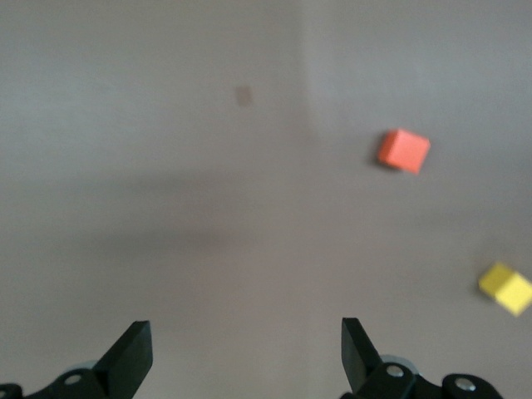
<question>Measure the gap from the fingertips to the block at [403, 150]. Measure in cm. Leave out the unit.</question>
<answer>39.1</answer>
